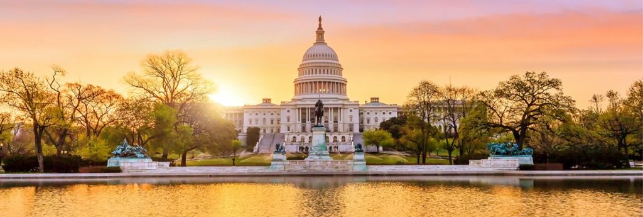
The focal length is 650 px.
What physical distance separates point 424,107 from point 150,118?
2588 centimetres

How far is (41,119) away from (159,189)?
20.7 metres

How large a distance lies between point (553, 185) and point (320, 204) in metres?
14.1

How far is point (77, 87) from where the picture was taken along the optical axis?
189 feet

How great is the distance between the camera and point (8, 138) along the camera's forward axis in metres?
64.2

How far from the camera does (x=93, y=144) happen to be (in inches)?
2109

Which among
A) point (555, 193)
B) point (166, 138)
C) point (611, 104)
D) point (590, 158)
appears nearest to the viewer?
point (555, 193)

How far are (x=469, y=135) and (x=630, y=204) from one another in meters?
32.2

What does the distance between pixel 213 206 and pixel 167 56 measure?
118 feet

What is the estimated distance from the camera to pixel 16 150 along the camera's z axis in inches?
3098

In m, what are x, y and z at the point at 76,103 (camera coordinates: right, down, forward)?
(-22.20, -0.46, 58.78)

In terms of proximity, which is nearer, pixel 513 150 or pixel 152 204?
pixel 152 204

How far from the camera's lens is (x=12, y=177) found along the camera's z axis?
41.3 m

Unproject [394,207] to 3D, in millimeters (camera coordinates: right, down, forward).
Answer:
(2710, 3684, 24203)

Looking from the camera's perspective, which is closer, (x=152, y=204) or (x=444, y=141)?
(x=152, y=204)

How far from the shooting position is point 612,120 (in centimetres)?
5856

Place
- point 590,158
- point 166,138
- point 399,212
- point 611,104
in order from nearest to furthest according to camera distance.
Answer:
1. point 399,212
2. point 590,158
3. point 166,138
4. point 611,104

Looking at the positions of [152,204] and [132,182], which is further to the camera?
[132,182]

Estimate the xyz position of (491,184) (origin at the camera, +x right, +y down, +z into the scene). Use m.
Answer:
(8.99, 4.01, 34.16)

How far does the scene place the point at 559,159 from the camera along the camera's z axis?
157ft

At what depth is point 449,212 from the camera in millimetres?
22516

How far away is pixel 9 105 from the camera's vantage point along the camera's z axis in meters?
49.4

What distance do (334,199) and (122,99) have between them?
39.4 metres
